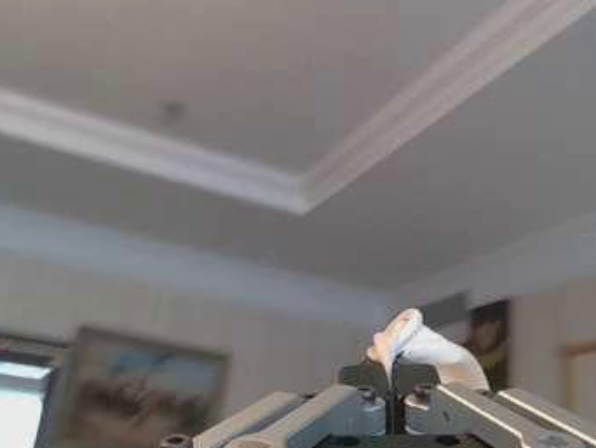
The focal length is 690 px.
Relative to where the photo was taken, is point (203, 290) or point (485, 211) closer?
point (485, 211)

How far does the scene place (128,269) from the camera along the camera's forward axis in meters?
3.752

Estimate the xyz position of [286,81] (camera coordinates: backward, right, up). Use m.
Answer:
(-2.373, -0.033, 0.490)

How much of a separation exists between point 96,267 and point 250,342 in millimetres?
922

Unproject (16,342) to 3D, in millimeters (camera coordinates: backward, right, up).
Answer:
(-3384, -1333, -566)

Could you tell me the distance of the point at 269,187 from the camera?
3.078 metres

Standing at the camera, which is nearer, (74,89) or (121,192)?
(74,89)

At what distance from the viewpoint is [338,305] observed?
4.183 meters

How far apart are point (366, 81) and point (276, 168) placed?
83.5 centimetres

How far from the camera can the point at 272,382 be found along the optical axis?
3854mm

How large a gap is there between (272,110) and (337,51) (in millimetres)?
478

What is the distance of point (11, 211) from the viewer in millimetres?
3535

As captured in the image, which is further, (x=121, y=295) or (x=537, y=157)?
(x=121, y=295)

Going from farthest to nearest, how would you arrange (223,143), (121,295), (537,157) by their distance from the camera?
(121,295)
(223,143)
(537,157)

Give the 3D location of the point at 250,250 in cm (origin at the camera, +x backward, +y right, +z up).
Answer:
(-374.6, -24.7, -14.2)

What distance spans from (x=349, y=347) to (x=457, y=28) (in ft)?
8.270

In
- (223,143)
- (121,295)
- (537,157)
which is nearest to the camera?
(537,157)

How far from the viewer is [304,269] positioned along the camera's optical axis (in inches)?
156.80

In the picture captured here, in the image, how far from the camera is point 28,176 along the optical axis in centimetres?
313.2

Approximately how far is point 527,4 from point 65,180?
84.55 inches

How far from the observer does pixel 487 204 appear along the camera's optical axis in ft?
9.258

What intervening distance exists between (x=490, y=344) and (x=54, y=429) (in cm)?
211.8

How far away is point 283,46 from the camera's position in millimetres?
2190
